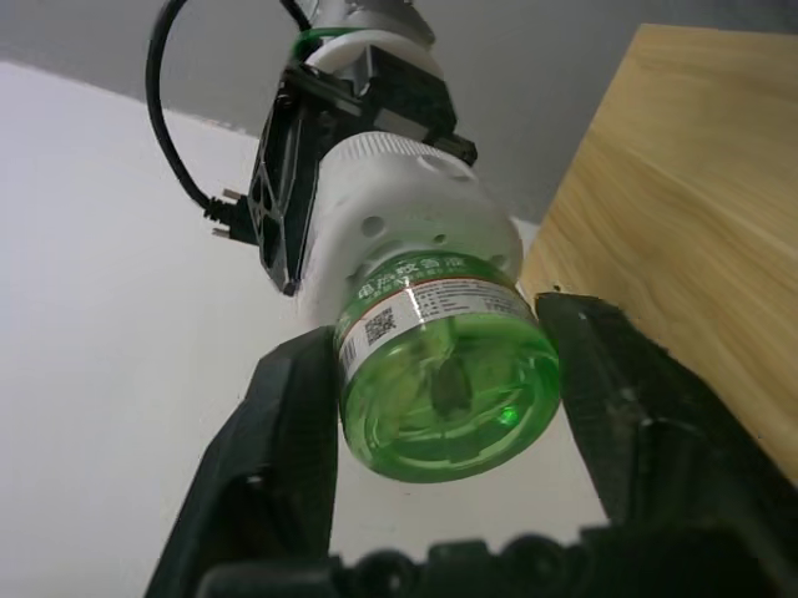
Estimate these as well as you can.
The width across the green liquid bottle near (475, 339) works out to 3.8 centimeters.
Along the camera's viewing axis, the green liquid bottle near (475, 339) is 8.4 centimeters out.
